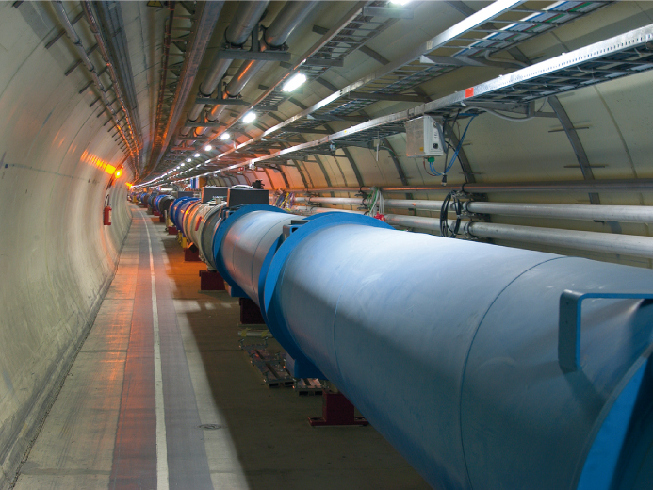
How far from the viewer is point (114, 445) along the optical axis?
4.34 meters

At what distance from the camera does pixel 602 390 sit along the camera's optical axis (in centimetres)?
132

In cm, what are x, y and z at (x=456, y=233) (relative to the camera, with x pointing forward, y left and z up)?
(862, -203, 18)

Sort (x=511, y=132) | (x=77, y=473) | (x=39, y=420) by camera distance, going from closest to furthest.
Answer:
(x=77, y=473) < (x=39, y=420) < (x=511, y=132)

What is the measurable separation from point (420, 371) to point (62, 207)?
6879 mm

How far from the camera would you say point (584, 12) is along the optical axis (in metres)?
4.69

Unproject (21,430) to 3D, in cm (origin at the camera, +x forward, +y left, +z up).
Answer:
(417, 235, -143)

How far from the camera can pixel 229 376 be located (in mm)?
6140

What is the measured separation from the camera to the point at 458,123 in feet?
25.5

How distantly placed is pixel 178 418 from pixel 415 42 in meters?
5.91

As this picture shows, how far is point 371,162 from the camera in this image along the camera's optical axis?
12.5m

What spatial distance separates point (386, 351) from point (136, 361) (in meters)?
5.02

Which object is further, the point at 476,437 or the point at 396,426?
the point at 396,426

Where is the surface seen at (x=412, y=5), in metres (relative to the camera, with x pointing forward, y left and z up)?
(5.44, -0.84, 2.36)

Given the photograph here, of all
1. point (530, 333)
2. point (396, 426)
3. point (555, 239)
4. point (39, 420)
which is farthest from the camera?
point (555, 239)

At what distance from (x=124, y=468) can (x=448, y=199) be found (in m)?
6.20

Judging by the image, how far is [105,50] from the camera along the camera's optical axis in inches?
195

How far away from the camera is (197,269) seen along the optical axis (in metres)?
14.0

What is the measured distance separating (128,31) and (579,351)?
5.82 m

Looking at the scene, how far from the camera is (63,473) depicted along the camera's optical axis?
12.7 feet

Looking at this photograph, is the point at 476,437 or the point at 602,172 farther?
the point at 602,172

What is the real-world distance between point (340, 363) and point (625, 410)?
1676 millimetres

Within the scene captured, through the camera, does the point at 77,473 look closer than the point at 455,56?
Yes
